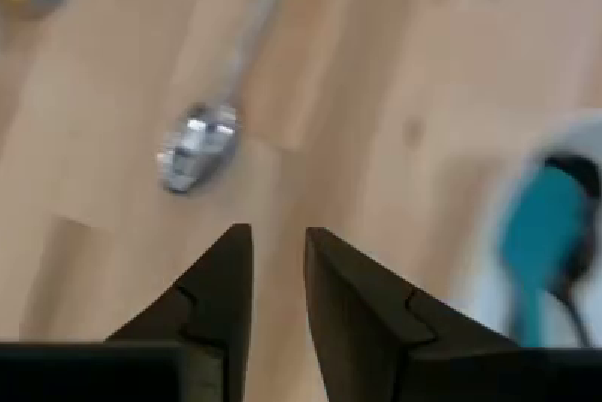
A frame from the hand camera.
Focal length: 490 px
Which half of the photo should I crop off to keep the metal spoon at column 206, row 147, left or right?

right

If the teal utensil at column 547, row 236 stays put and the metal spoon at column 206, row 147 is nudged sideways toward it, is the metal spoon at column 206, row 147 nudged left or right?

right

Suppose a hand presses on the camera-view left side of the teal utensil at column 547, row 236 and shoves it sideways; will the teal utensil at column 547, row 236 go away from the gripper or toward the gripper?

away from the gripper

